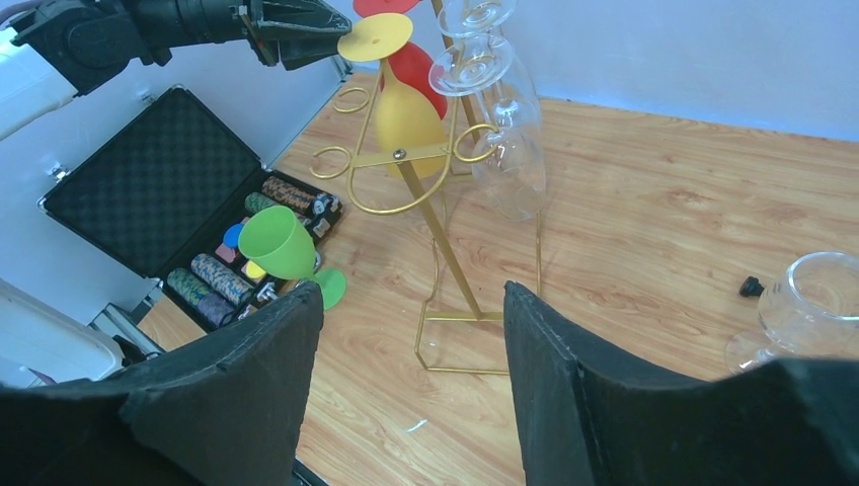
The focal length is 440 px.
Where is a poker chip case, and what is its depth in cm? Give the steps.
Location: (150, 199)
Endpoints: (141, 276), (241, 141)
Apparent size = sqrt((241 - 141)**2 + (276 - 141)**2) = 168 px
Actual size ~ 30.1 cm
Distance = focal length * actual size / apparent size = 440 * 30.1 / 168 = 78.8 cm
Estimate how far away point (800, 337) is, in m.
0.348
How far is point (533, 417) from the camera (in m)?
0.102
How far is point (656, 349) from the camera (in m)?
0.504
